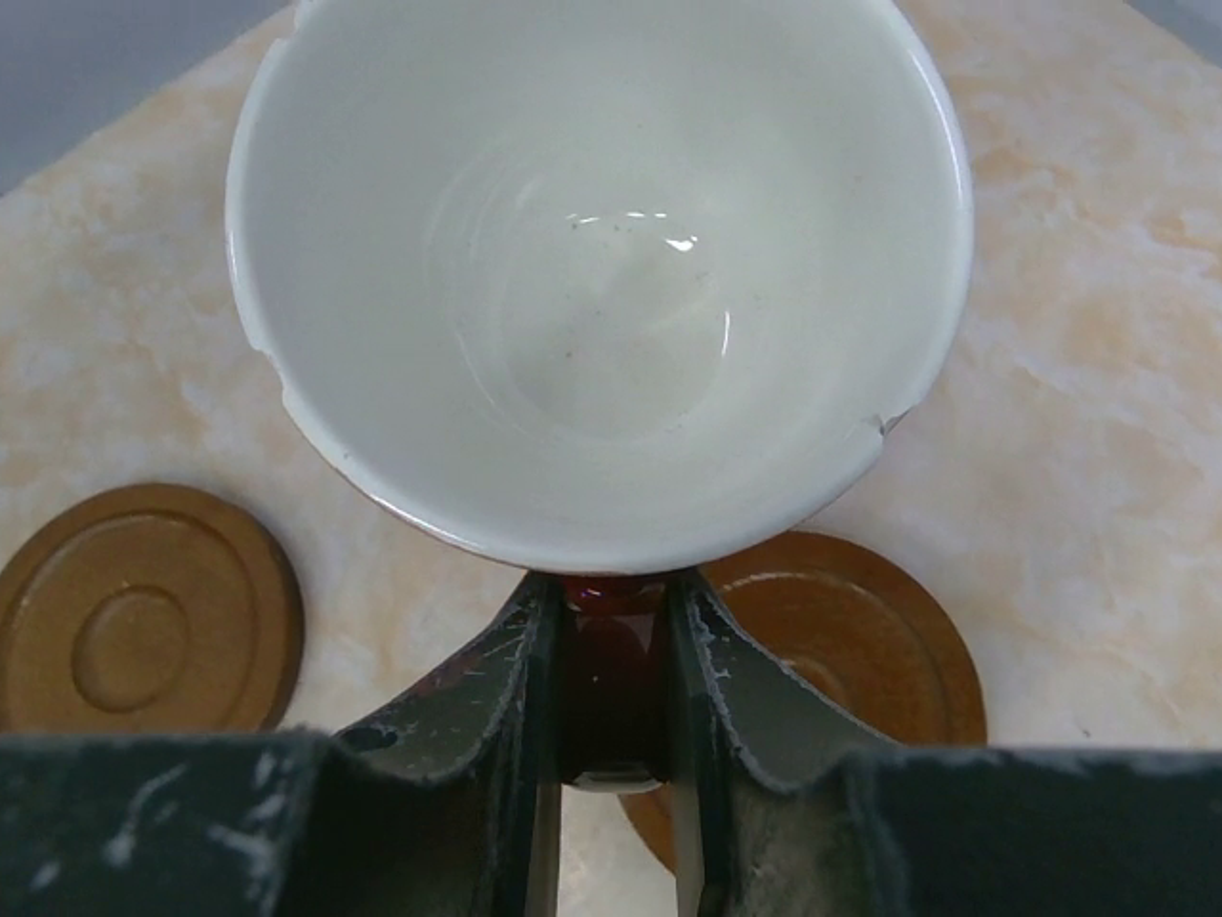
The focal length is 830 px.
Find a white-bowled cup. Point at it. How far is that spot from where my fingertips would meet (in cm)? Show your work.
Where the fingertips would meet: pixel (622, 578), depth ≈ 14.9 cm
White-bowled cup: pixel (600, 211), depth ≈ 17.7 cm
Forward = object depth - fingertip depth = 17.7 - 14.9 = 2.8 cm
Right of the fingertips ≈ -0.5 cm
Down from the fingertips ≈ -7.5 cm
Straight-line distance = sqrt(forward^2 + right^2 + down^2) = sqrt(2.8^2 + (-0.5)^2 + (-7.5)^2) = 8.0 cm
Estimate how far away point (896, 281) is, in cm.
13.0
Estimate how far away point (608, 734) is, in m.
0.12
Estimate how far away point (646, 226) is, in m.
0.18
